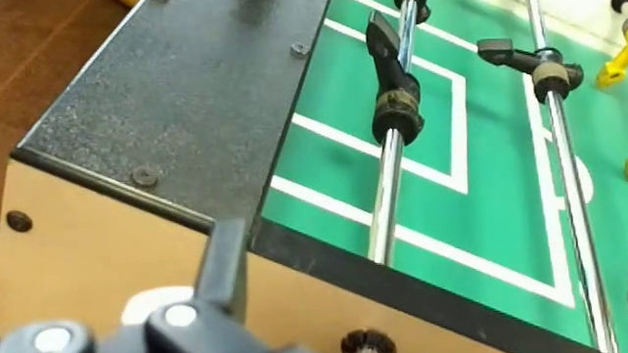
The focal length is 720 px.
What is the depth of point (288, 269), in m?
0.347
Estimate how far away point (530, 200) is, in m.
0.698
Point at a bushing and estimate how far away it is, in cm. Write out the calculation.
Position in the image: (369, 340)
Opposite edges: (340, 342), (396, 349)
Apparent size = √((396 - 340)² + (349 - 342)²) = 56 px
Physical size ≈ 2.8 cm
Distance from the camera = focal length · physical size / apparent size = 720 · 2.8 / 56 = 36.0 cm
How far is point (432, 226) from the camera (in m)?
0.615
